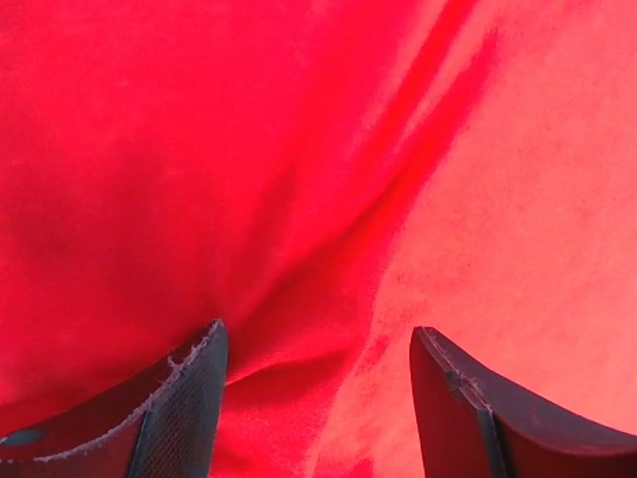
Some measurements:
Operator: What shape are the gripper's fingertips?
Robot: They taper to narrow, rounded tips.
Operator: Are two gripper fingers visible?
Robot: Yes, two dark ones.
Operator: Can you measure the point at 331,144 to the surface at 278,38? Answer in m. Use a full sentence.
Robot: The Euclidean distance from the point at 331,144 to the surface at 278,38 measures 0.028 m.
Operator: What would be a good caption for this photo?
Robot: A gripper reaches toward wrinkled red fabric in a scene tinted red.
